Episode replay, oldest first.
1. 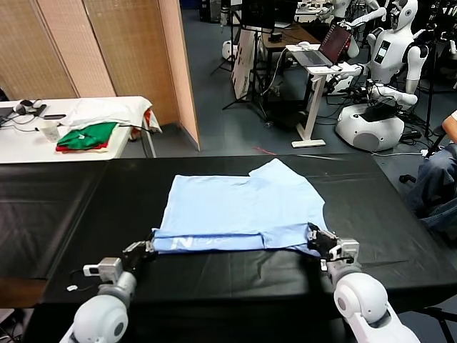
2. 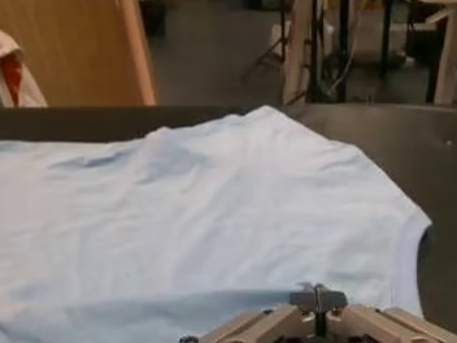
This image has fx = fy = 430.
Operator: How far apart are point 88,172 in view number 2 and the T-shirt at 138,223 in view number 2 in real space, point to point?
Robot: It's about 11 cm.
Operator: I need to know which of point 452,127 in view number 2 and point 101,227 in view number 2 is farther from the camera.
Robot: Point 452,127 in view number 2 is farther.
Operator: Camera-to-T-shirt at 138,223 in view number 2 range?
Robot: The depth is 35 cm.
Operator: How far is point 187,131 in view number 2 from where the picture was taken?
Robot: Estimated at 49 cm.
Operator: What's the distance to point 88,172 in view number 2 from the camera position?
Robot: I'd say 44 cm.
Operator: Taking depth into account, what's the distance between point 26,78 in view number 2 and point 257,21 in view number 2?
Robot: About 421 cm.
